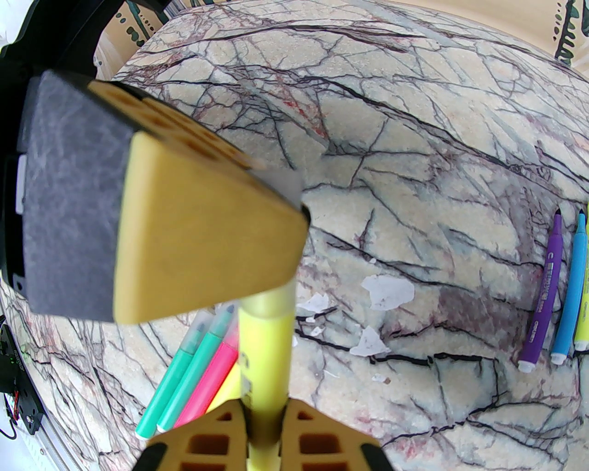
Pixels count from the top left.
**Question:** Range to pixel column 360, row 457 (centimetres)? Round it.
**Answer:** It's about 5cm away.

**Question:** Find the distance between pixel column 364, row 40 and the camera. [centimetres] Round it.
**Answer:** It's roughly 28cm from the lens.

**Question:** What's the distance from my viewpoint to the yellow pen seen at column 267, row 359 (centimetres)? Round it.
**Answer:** It's about 8cm away.

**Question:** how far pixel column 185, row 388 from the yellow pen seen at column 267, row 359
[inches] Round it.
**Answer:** They're about 6in apart.

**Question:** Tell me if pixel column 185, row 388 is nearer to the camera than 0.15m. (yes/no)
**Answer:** No.

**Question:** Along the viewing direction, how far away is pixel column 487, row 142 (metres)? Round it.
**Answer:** Somewhere near 0.19m.

